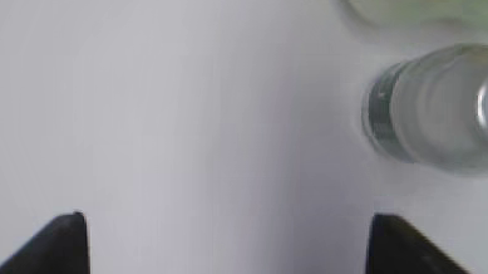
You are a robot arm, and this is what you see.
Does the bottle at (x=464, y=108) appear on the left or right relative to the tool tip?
right

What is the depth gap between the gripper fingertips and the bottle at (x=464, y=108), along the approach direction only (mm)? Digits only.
106

